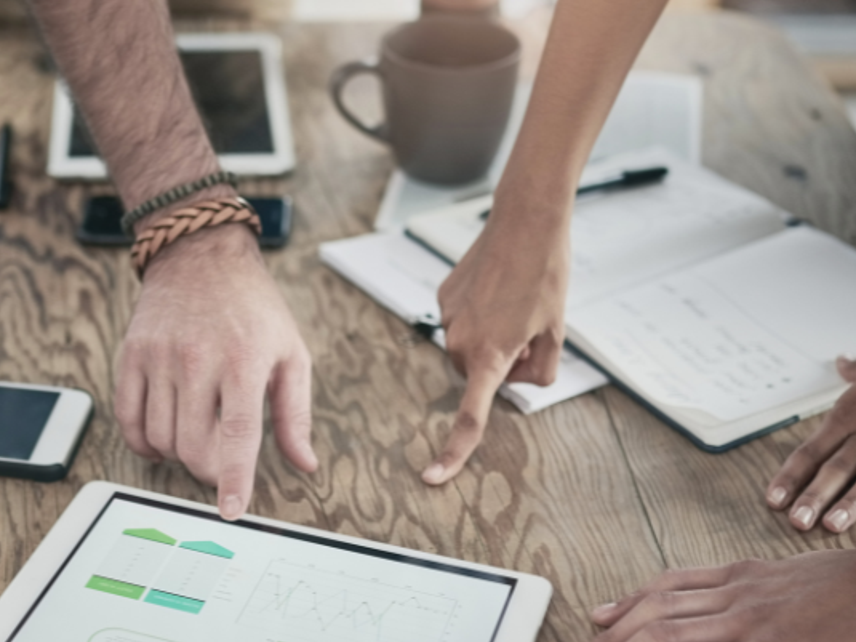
**Distance, the open notebook at (706, 298) to the black pen at (615, 181)? Roughly is fine.**
~0.13 meters

**Distance of the black pen at (615, 181) from the lens? Roughly is fine.**
~1.00 meters

**Estimate the camera's range to the open notebook at (706, 298). Roughly is fine.**
~0.91 meters

